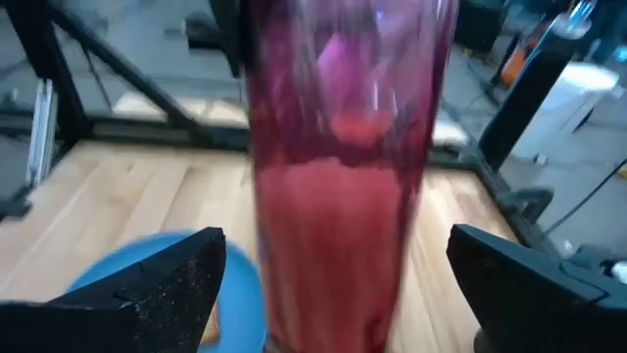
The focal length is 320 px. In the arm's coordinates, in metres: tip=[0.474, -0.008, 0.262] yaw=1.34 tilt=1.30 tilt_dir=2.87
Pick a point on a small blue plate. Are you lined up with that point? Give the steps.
Small blue plate: pixel (240, 302)
Going straight down, the gripper lands: below the image
Error right in the image ≈ -0.059 m
Error up in the image ≈ 0.115 m
Image right, in the arm's axes = (cos(yaw), sin(yaw)) = (cos(1.34), sin(1.34)) = (0.229, 0.973)
Image up, in the arm's axes = (-sin(yaw), cos(yaw)) = (-0.973, 0.229)
Move = error right × image right + error up × image up = -0.059 × (0.229, 0.973) + 0.115 × (-0.973, 0.229) = (-0.125, -0.031) m
Goal = tip + move = (0.474, -0.008) + (-0.125, -0.031) = (0.349, -0.039) m
Length of the move = √((-0.125)² + (-0.031)²) = 0.129 m
Lined up (within 0.02 m)? 0.129 ≥ 0.02, so no
